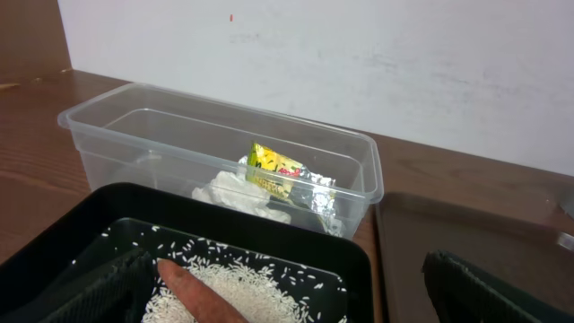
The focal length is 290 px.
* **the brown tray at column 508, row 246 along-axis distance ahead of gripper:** 9in
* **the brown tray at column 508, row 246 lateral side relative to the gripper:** right
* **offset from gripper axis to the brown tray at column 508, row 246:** 11in to the right, 7in down
